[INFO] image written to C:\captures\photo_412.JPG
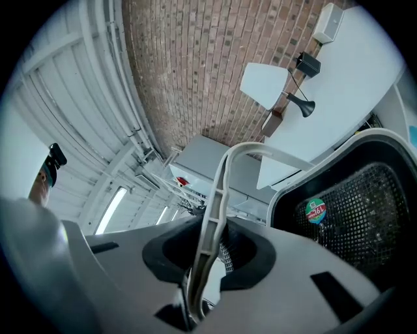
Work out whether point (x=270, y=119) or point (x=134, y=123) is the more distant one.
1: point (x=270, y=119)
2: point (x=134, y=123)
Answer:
2: point (x=134, y=123)
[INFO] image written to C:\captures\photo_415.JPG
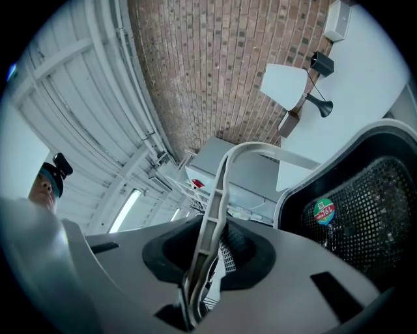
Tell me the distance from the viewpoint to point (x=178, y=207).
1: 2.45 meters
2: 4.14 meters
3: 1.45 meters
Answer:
2: 4.14 meters
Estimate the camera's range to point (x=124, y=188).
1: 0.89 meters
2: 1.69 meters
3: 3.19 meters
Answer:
2: 1.69 meters
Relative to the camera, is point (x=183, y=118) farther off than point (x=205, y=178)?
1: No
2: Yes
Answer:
2: Yes
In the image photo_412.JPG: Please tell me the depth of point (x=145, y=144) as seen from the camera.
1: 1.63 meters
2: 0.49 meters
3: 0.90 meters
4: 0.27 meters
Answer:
1: 1.63 meters
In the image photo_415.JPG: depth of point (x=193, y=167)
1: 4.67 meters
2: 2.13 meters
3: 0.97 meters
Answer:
3: 0.97 meters
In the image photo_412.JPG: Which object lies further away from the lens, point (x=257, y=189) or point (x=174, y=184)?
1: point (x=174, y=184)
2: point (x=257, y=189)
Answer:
1: point (x=174, y=184)
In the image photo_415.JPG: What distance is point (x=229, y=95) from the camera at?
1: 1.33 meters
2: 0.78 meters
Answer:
2: 0.78 meters
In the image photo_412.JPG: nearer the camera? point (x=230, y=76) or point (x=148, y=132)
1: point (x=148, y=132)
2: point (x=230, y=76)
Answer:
2: point (x=230, y=76)
